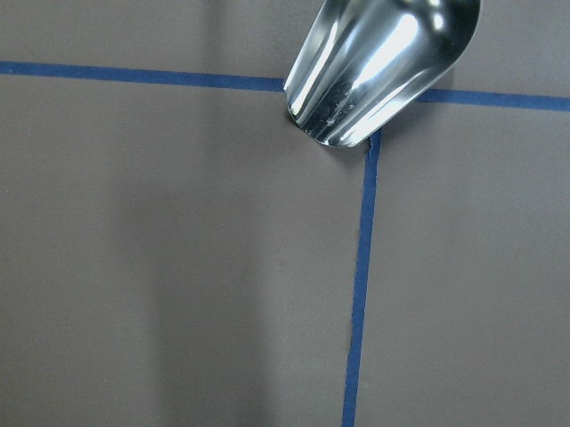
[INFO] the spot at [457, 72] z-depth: 30.3 centimetres
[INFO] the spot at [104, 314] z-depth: 33.6 centimetres
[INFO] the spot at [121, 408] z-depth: 34.2 centimetres
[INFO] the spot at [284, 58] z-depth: 31.1 centimetres
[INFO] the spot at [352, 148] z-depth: 31.3 centimetres
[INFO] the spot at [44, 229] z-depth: 33.2 centimetres
